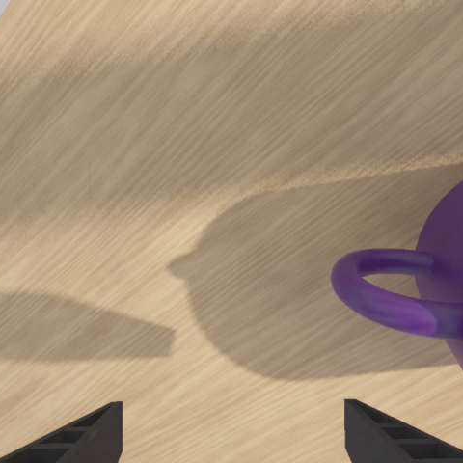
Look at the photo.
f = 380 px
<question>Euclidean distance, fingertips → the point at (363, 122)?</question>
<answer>12.1 cm.</answer>
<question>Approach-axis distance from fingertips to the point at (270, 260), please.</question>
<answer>5.6 cm.</answer>
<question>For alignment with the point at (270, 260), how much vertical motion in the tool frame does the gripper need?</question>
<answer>Up 4.8 cm.</answer>
